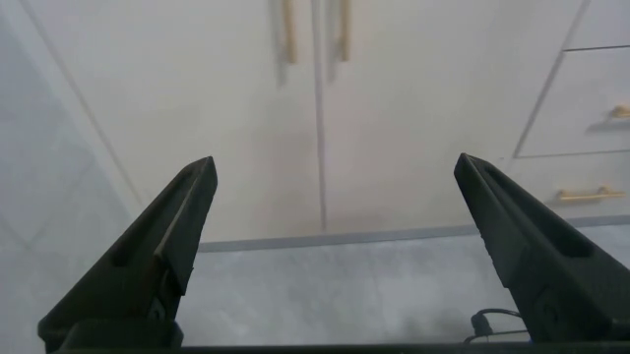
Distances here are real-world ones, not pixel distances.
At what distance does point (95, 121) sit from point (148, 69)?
0.480 ft

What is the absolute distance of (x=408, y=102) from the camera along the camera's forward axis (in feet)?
1.855

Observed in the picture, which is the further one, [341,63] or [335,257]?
[335,257]

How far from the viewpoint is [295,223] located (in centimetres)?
75.6

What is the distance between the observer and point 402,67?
1.712ft

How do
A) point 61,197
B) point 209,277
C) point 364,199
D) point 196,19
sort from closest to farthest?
point 196,19 < point 61,197 < point 364,199 < point 209,277

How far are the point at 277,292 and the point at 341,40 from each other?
0.591m

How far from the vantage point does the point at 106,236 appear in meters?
0.623

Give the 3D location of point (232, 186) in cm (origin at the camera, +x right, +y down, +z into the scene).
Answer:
(-16.6, 1.2, 66.5)

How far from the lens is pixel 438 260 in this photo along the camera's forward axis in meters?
0.844

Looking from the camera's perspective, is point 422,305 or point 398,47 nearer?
point 398,47

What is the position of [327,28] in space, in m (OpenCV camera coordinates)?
(0.020, -0.224, 0.474)

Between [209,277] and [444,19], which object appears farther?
[209,277]

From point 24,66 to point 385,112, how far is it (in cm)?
56.0

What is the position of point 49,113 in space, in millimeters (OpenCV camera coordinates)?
(-413, -105, 502)

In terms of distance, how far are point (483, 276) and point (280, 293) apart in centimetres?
51.3

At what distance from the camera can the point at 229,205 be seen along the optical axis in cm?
69.9

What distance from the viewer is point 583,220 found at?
895 mm

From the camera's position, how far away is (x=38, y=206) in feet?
1.576

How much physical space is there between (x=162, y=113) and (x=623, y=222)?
123.3 centimetres

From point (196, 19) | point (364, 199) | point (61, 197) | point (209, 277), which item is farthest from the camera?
point (209, 277)

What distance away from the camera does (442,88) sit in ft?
1.810

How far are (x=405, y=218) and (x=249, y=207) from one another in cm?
36.8
